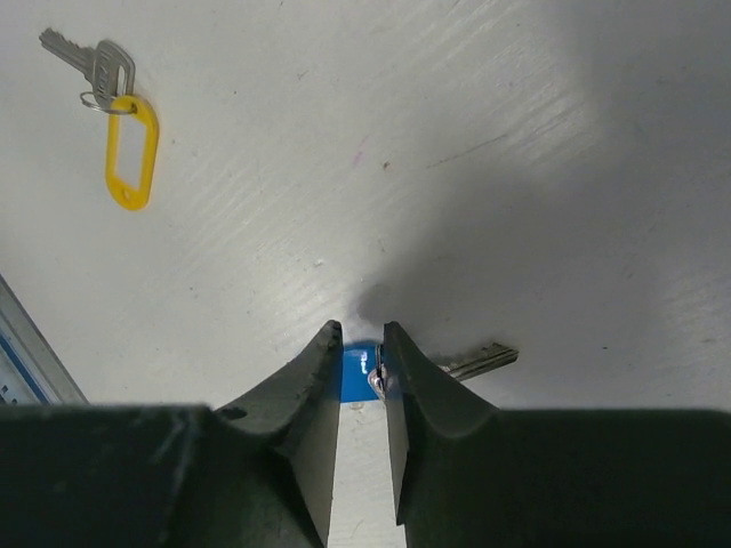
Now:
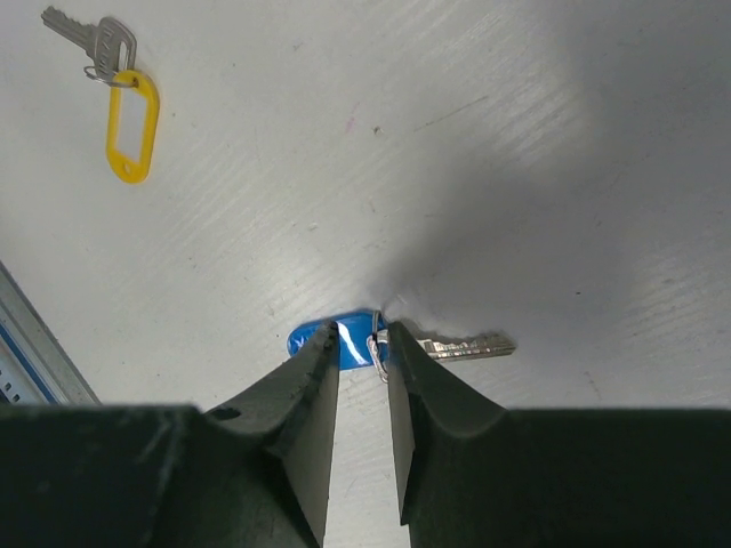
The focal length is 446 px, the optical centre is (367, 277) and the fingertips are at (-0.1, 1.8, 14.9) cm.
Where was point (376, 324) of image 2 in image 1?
[379, 358]
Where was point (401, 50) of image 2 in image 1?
[413, 82]
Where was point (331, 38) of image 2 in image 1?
[338, 67]
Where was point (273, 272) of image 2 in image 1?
[276, 307]
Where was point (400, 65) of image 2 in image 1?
[412, 98]
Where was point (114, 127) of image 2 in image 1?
[113, 154]
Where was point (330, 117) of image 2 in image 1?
[336, 150]
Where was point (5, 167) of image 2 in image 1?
[6, 187]
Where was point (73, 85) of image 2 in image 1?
[72, 107]
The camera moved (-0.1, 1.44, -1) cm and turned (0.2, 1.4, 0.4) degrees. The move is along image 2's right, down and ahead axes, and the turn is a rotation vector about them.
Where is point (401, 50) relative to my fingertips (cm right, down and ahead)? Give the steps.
Same point in image 1: (413, 82)
Lens distortion: small
Corrected for the turn = (413, 82) rotated by (-0.2, -1.4, -0.4) degrees = (401, 84)
Parallax in y = 84 - 50 = 34 px
Pixels from centre = 84 - 277 = -193 px
Depth = (focal length × move down - pixels from centre × move ahead) / parallax = (446 × 1.44 - (-193) × (-1)) / 34 = (642.24 - 193) / 34 = 449.24 / 34 = 13.2 cm
Right of the camera = (x - centre x) × depth / focal length = (401 - 367) × 13.2 / 446 = 1.0 cm
Down from the camera = (y - centre y) × depth / focal length = (50 - 277) × 13.2 / 446 = -6.7 cm
From the fingertips = (right, down, depth) - fingertips = (1.0, -6.7, 13.2) - (-0.1, 1.8, 14.9) = (1.1, -8.5, -1.7) cm
Would closing now pinch that exact spot? no
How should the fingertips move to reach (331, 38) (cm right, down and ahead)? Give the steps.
Same point in image 1: (338, 67)
Lens distortion: small
Corrected for the turn = (338, 67) rotated by (-0.2, -1.4, -0.4) degrees = (326, 69)
Parallax in y = 69 - 38 = 31 px
Pixels from centre = 69 - 277 = -208 px
Depth = (focal length × move down - pixels from centre × move ahead) / parallax = (446 × 1.44 - (-208) × (-1)) / 31 = (642.24 - 208) / 31 = 434.24 / 31 = 14.0 cm
Right of the camera = (x - centre x) × depth / focal length = (331 - 367) × 14.0 / 446 = -1.1 cm
Down from the camera = (y - centre y) × depth / focal length = (38 - 277) × 14.0 / 446 = -7.5 cm
From the fingertips = (right, down, depth) - fingertips = (-1.1, -7.5, 14.0) - (-0.1, 1.8, 14.9) = (-1.0, -9.3, -0.9) cm
Would closing now pinch that exact spot? no
